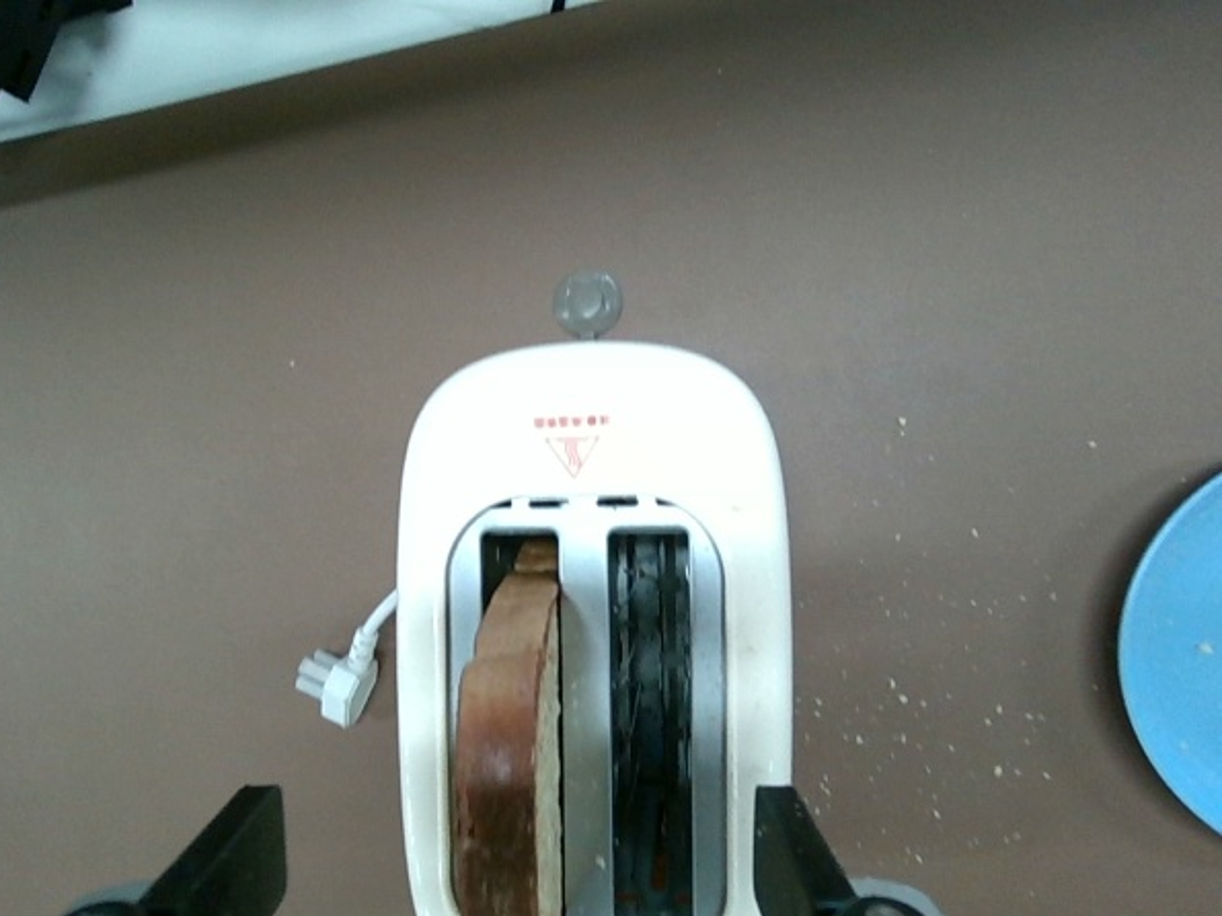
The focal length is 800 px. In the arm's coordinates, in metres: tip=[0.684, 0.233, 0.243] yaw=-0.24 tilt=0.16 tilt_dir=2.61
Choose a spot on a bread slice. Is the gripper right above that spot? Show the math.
Bread slice: pixel (508, 781)
Where the gripper would land: (541, 764)
Gap right in the picture ≈ -0.008 m
Gap up in the picture ≈ -0.004 m
Picture right, in the arm's axes = (cos(yaw), sin(yaw)) = (cos(-0.24), sin(-0.24)) = (0.971, -0.238)
Picture up, in the arm's axes = (-sin(yaw), cos(yaw)) = (0.238, 0.971)
Move = gap right × picture right + gap up × picture up = -0.008 × (0.971, -0.238) + (-0.004) × (0.238, 0.971) = (-0.009, -0.002) m
Goal = tip + move = (0.684, 0.233) + (-0.009, -0.002) = (0.675, 0.231) m
Length of the move = √((-0.009)² + (-0.002)²) = 0.009 m
Lined up (within 0.02 m)? 0.009 < 0.02, so yes
